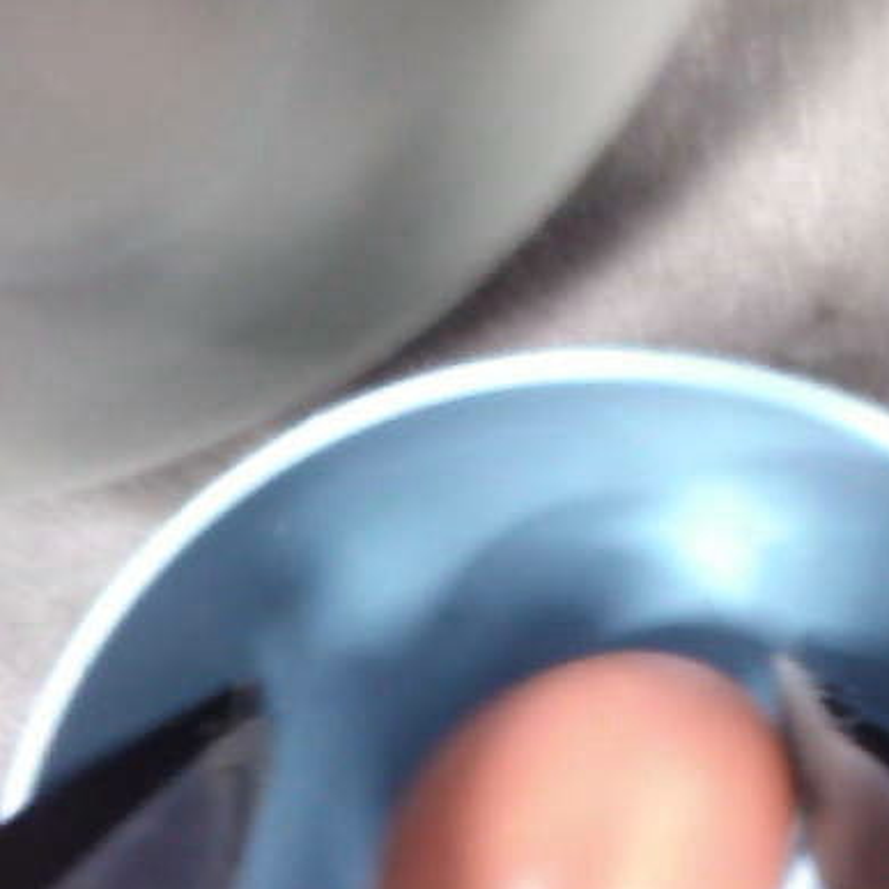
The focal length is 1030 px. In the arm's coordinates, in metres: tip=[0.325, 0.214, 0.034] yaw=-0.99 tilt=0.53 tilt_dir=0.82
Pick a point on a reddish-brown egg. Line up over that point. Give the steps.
Reddish-brown egg: pixel (582, 846)
Going straight down, the gripper lands at: (529, 709)
Gap right in the picture ≈ 0.008 m
Gap up in the picture ≈ -0.013 m
Picture right, in the arm's axes = (cos(yaw), sin(yaw)) = (cos(-0.99), sin(-0.99)) = (0.549, -0.836)
Picture up, in the arm's axes = (-sin(yaw), cos(yaw)) = (0.836, 0.549)
Move = gap right × picture right + gap up × picture up = 0.008 × (0.549, -0.836) + (-0.013) × (0.836, 0.549) = (-0.006, -0.014) m
Goal = tip + move = (0.325, 0.214) + (-0.006, -0.014) = (0.319, 0.200) m
Length of the move = √((-0.006)² + (-0.014)²) = 0.015 m
Lined up before the move (within 0.02 m)? 0.015 < 0.02, so yes
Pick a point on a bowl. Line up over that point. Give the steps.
Bowl: pixel (538, 419)
Going straight down, the gripper lands at: (529, 709)
Gap right in the picture ≈ 0.004 m
Gap up in the picture ≈ 0.031 m
Picture right, in the arm's axes = (cos(yaw), sin(yaw)) = (cos(-0.99), sin(-0.99)) = (0.549, -0.836)
Picture up, in the arm's axes = (-sin(yaw), cos(yaw)) = (0.836, 0.549)
Move = gap right × picture right + gap up × picture up = 0.004 × (0.549, -0.836) + 0.031 × (0.836, 0.549) = (0.028, 0.014) m
Goal = tip + move = (0.325, 0.214) + (0.028, 0.014) = (0.353, 0.228) m
Length of the move = √(0.028² + 0.014²) = 0.031 m
Lined up before the move (within 0.02 m)? 0.031 ≥ 0.02, so no
